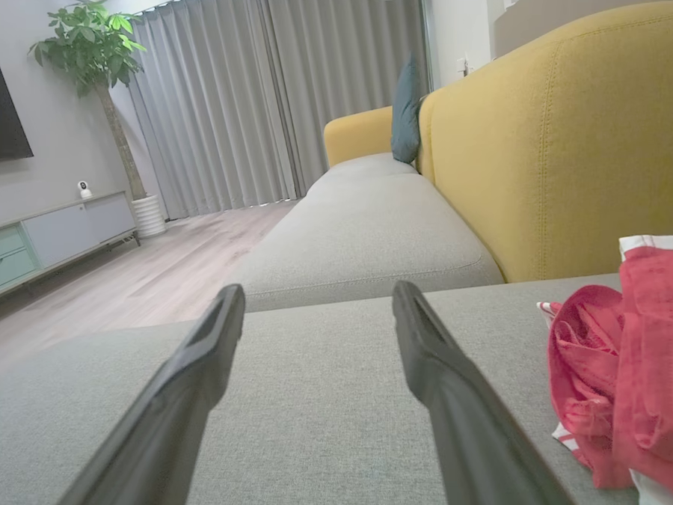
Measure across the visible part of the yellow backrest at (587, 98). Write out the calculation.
Real size ≈ 30.5 cm
Opposite edges: (572, 22), (617, 239)
Size in pixels = √((617 - 572)² + (239 - 22)²) = 222 px
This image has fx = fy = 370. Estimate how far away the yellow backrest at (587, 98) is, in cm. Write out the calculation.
Distance from the camera = focal length × real size / size in pixels = 370 × 30.5 / 222 = 50.8 cm
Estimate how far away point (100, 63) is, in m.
3.03
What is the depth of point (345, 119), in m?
2.90
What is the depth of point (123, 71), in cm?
311.2
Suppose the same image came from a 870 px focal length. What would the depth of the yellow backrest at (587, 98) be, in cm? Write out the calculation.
Distance from the camera = focal length × real size / size in pixels = 870 × 30.5 / 222 = 119.5 cm
